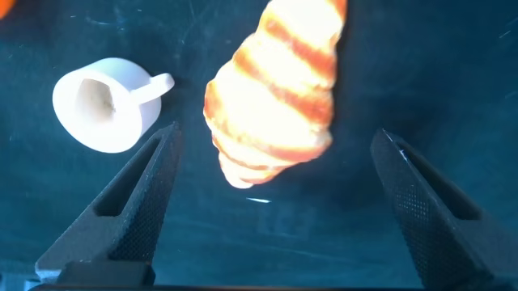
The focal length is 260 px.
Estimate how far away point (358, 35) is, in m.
0.154
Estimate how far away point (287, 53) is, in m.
0.128
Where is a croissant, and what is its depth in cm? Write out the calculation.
Location: (269, 106)
Endpoints: (207, 84), (332, 98)
Apparent size = sqrt((332 - 207)^2 + (98 - 84)^2) = 126 px
Physical size ≈ 7.1 cm
Depth = focal length * physical size / apparent size = 260 * 7.1 / 126 = 14.7 cm
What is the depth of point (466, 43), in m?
0.154
